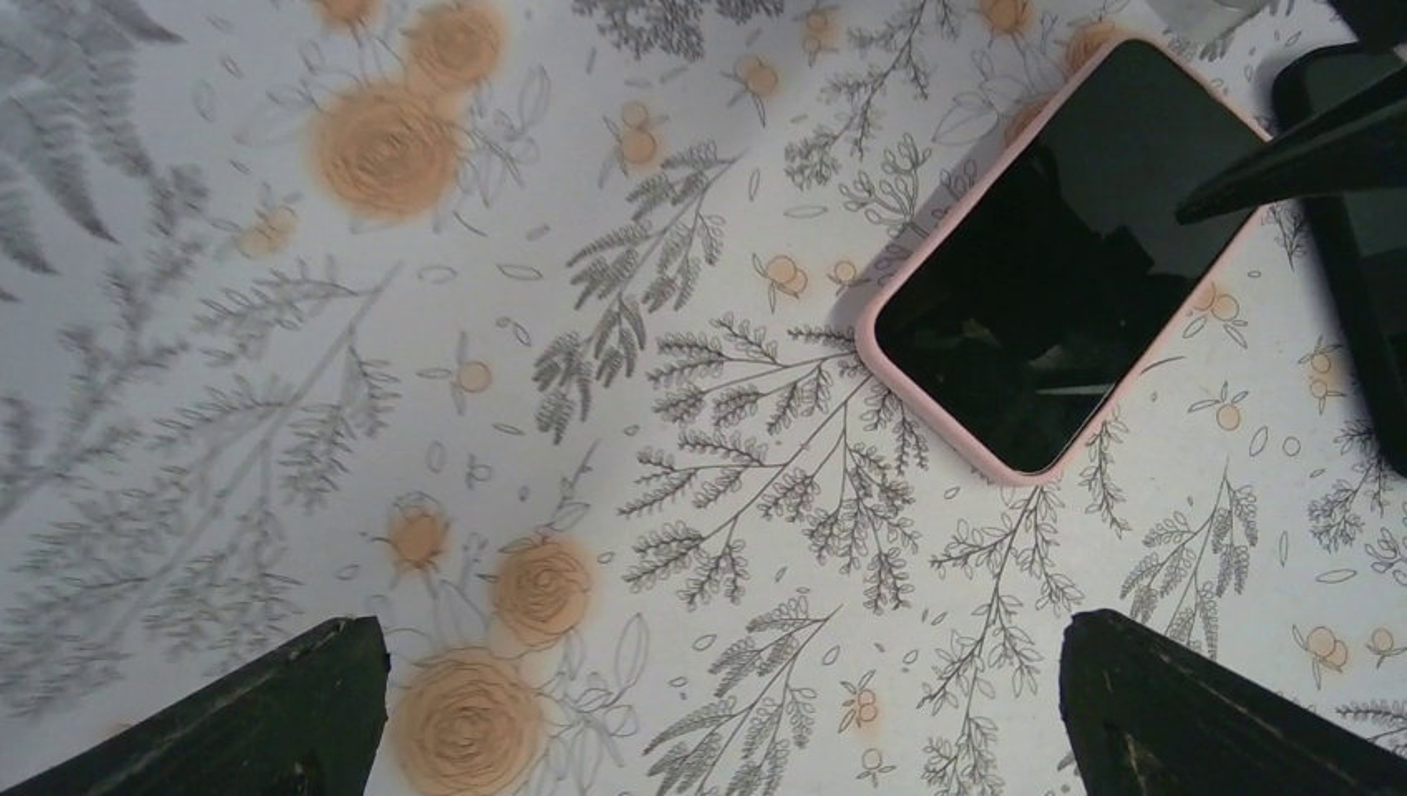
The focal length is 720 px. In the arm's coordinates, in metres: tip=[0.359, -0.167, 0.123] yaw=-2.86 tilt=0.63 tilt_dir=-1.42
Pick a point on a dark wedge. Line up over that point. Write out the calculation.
Dark wedge: at (1328, 146)
Where the gripper would land: (685, 590)
Gap right in the image ≈ 0.150 m
Gap up in the image ≈ 0.104 m
Image right, in the arm's axes = (cos(yaw), sin(yaw)) = (cos(-2.86), sin(-2.86)) = (-0.961, -0.278)
Image up, in the arm's axes = (-sin(yaw), cos(yaw)) = (0.278, -0.961)
Move = gap right × image right + gap up × image up = 0.150 × (-0.961, -0.278) + 0.104 × (0.278, -0.961) = (-0.115, -0.142) m
Target = tip + move = (0.359, -0.167) + (-0.115, -0.142) = (0.244, -0.309) m
Distance to move = √((-0.115)² + (-0.142)²) = 0.183 m
Lined up before the move (within 0.02 m)? 0.183 ≥ 0.02, so no
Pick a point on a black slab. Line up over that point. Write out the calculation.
Black slab: at (1377, 299)
Where the gripper would land: (685, 590)
Gap right in the image ≈ 0.223 m
Gap up in the image ≈ 0.087 m
Image right, in the arm's axes = (cos(yaw), sin(yaw)) = (cos(-2.86), sin(-2.86)) = (-0.961, -0.278)
Image up, in the arm's axes = (-sin(yaw), cos(yaw)) = (0.278, -0.961)
Move = gap right × image right + gap up × image up = 0.223 × (-0.961, -0.278) + 0.087 × (0.278, -0.961) = (-0.190, -0.146) m
Target = tip + move = (0.359, -0.167) + (-0.190, -0.146) = (0.169, -0.313) m
Distance to move = √((-0.190)² + (-0.146)²) = 0.240 m
Lined up before the move (within 0.02 m)? 0.240 ≥ 0.02, so no
